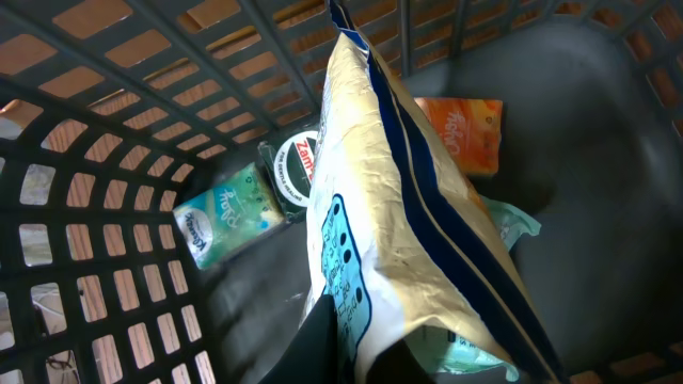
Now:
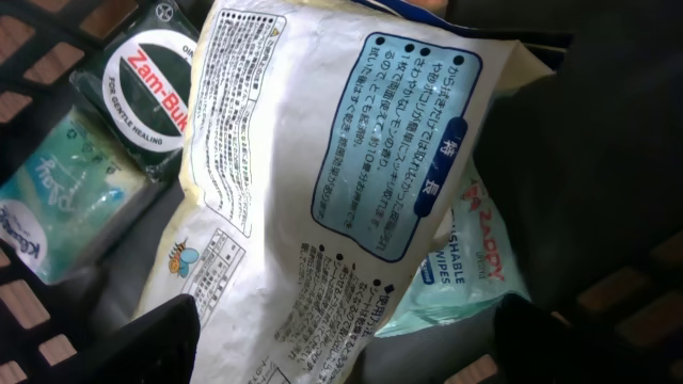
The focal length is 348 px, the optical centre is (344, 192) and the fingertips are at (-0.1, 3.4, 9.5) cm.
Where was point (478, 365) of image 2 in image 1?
out of view
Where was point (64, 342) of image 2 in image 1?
[192, 310]
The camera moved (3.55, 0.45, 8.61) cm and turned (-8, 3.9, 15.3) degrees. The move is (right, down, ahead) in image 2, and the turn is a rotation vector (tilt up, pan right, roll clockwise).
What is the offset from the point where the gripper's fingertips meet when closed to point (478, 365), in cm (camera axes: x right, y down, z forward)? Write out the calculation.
Match in image 1: out of view, so can't triangulate
Estimated depth ≈ 15.5 cm
Right of the camera ≈ 6.1 cm
Down from the camera ≈ 7.8 cm
From the fingertips = (right, down, depth) - fingertips = (6.1, 7.8, 15.5) - (-0.1, 3.4, 9.5) = (6.2, 4.4, 6.0) cm
If I closed now, would that point be between the fingertips? no
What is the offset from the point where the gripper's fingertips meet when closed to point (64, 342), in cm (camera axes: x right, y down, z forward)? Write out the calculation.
Match in image 1: (192, 310)
Lens distortion: small
With the camera's turn undone = (192, 310) rotated by (8, -3.9, -15.3) degrees = (201, 299)
Parallax in x = 201 - 64 = 137 px
Pixels from centre = 201 - 344 = -143 px
Depth = (focal length × move right - pixels from centre × move ahead) / parallax = (348 × 3.55 - (-143) × 8.61) / 137 = (1235.4 - (-1231.23)) / 137 = 2466.63 / 137 = 18.0 cm
Right of the camera ≈ -14.7 cm
Down from the camera ≈ 7.9 cm
From the fingertips = (right, down, depth) - fingertips = (-14.7, 7.9, 18.0) - (-0.1, 3.4, 9.5) = (-14.6, 4.5, 8.5) cm
If I closed now, would that point be between the fingertips? no
